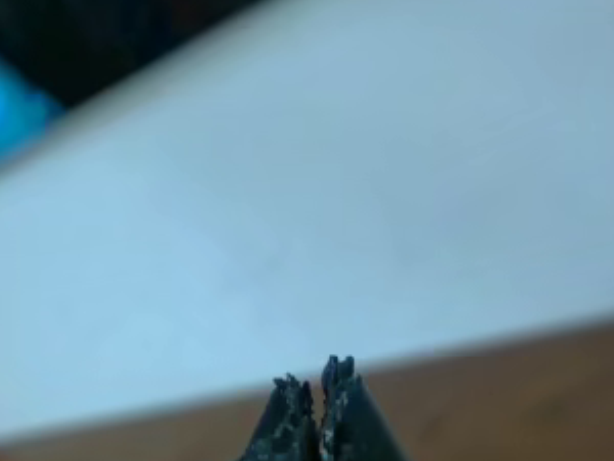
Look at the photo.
From the camera's viewpoint, the farther of the spot at (x=238, y=302) and the spot at (x=281, y=64) is the spot at (x=238, y=302).
Of the spot at (x=596, y=449) and the spot at (x=119, y=13), the one nearer the lens is the spot at (x=596, y=449).
Measured from the camera, the spot at (x=181, y=181) is 67.9 cm away.
The distance separating the spot at (x=105, y=121) and the spot at (x=596, y=449) is roughly 53.2 cm.
